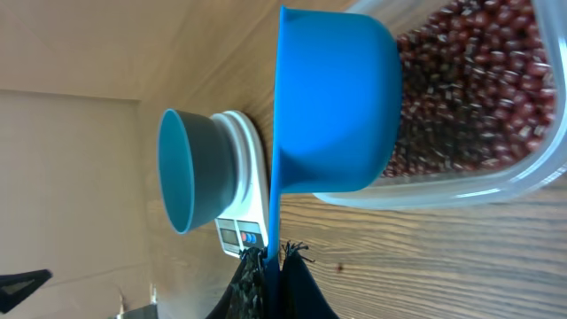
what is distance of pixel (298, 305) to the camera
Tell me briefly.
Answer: The image puts pixel (298, 305) at a depth of 2.3 inches.
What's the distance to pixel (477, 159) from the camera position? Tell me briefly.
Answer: Pixel (477, 159) appears at a camera distance of 5.9 inches.
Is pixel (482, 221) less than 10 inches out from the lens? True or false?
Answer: true
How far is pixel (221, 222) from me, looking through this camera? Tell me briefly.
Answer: The range from the camera to pixel (221, 222) is 18.6 inches.
